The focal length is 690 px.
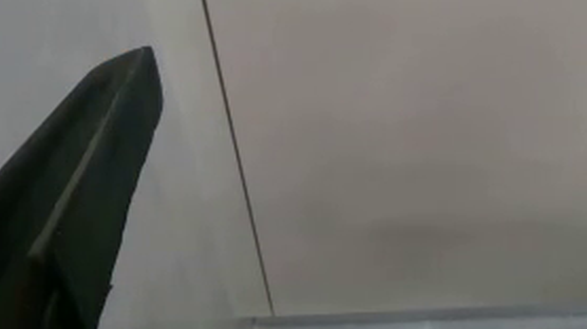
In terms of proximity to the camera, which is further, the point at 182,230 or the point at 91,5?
the point at 182,230

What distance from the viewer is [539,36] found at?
41.2cm

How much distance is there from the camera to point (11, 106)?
26.1 cm

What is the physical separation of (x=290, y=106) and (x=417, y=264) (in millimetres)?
225

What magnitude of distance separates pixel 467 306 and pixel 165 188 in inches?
14.13

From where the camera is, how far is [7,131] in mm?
258

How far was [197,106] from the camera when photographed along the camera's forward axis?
46.9cm

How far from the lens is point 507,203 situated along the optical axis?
54.2 centimetres

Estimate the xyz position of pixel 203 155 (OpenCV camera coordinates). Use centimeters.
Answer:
(-6.3, -0.8, 50.7)

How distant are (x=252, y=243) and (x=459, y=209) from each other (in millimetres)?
174

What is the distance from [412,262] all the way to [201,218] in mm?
190

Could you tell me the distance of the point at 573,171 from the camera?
51.2cm

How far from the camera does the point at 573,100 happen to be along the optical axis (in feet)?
1.487

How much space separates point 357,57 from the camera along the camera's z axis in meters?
0.427

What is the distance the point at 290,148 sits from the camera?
494 millimetres

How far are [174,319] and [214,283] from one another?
11.8cm

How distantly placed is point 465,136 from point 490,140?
20 millimetres

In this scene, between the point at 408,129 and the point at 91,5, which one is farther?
the point at 408,129

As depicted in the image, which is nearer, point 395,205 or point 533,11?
point 533,11

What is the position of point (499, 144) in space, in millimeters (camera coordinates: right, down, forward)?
(150, -14, 487)

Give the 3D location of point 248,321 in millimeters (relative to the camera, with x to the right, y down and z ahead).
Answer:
(-43, 159, 726)
